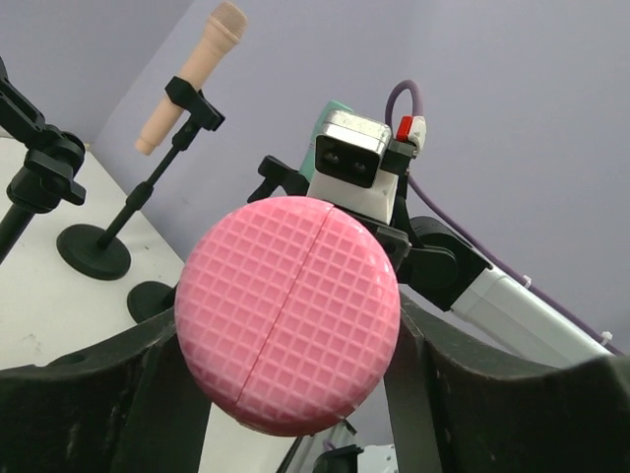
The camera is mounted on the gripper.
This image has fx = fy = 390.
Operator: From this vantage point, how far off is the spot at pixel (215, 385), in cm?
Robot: Along the camera's viewing axis, the spot at pixel (215, 385) is 8.4 cm out.
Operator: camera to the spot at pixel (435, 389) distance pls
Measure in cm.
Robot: The camera sees the spot at pixel (435, 389) at a depth of 7.5 cm.
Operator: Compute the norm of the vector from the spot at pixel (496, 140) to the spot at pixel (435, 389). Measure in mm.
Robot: The Euclidean distance from the spot at pixel (496, 140) to the spot at pixel (435, 389) measures 658 mm.
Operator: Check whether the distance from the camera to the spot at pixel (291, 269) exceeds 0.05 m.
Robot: yep
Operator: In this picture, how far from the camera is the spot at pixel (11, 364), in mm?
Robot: The camera sees the spot at pixel (11, 364) at a depth of 399 mm.
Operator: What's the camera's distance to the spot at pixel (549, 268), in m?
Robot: From the lens, the spot at pixel (549, 268) is about 0.639 m away.
